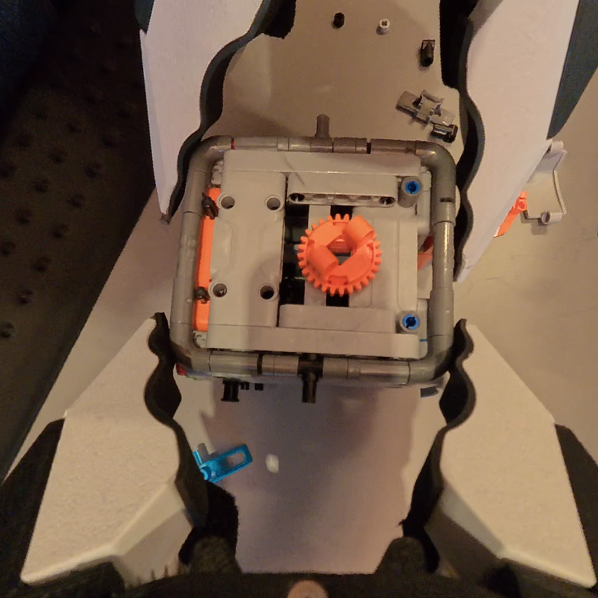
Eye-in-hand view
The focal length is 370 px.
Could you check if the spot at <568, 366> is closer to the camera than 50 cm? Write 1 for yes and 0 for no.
1
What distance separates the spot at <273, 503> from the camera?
0.199 m from the camera.
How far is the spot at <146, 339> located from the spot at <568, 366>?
0.233 m
